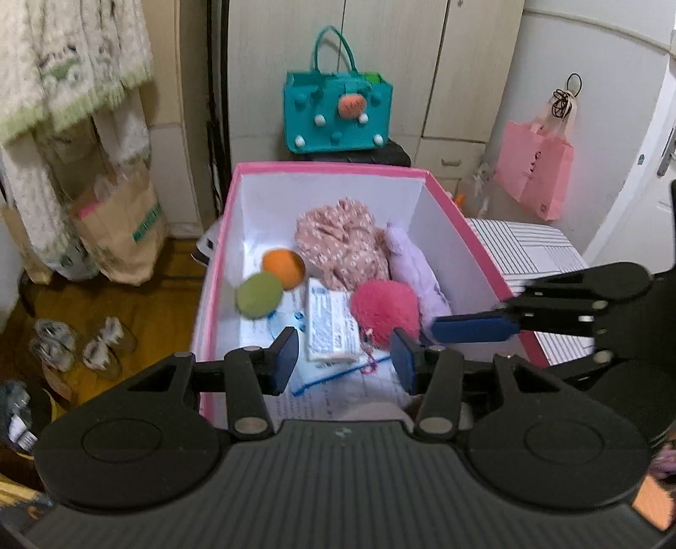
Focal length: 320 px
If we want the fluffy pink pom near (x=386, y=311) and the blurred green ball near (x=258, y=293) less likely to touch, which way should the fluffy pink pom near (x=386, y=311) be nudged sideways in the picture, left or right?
right
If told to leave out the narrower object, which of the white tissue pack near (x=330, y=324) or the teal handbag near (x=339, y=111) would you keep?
the teal handbag
